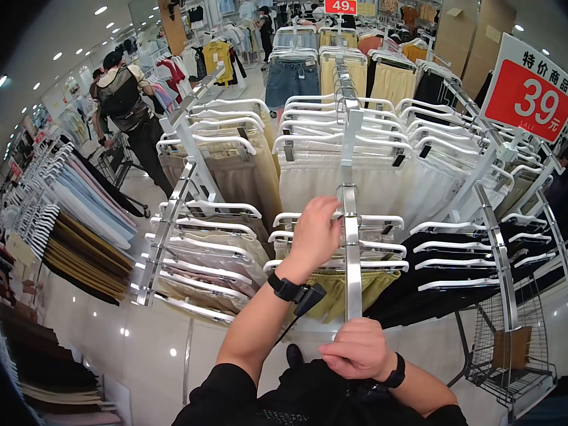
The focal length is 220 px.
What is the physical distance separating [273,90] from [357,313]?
5.668 feet

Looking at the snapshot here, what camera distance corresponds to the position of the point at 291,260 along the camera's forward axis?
385 millimetres

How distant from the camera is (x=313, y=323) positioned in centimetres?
137.3

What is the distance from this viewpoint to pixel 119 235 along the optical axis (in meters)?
1.488

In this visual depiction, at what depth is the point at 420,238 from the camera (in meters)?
0.506

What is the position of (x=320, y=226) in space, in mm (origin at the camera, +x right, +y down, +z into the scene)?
(64, 25, 382)

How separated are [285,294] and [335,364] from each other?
15.6 centimetres

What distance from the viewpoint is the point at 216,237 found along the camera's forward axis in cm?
63.4

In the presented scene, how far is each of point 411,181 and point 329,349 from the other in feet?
1.865

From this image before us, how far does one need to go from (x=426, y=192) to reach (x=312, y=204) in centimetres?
44.1

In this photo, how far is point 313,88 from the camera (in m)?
1.493

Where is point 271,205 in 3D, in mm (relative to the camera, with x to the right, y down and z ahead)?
(-45, -25, 763)

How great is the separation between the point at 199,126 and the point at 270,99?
1.246 m

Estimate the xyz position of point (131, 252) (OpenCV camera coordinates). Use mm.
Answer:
(-1385, 340, 1588)

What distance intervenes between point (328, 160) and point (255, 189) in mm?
251

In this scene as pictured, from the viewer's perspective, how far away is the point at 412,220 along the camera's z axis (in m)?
0.721

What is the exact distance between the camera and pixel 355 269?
1.142ft

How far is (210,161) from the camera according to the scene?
0.628 meters
